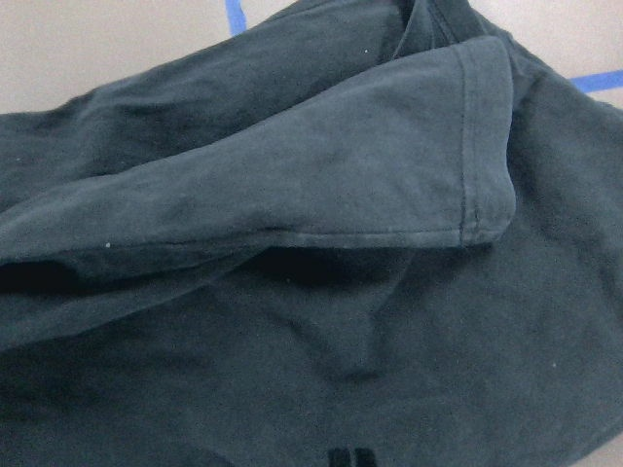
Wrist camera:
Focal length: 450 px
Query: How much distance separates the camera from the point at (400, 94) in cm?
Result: about 22.5 cm
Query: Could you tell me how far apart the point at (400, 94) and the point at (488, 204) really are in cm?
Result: about 6.9 cm
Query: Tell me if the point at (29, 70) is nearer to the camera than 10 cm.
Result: no
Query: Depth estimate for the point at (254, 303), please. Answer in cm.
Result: about 22.2 cm
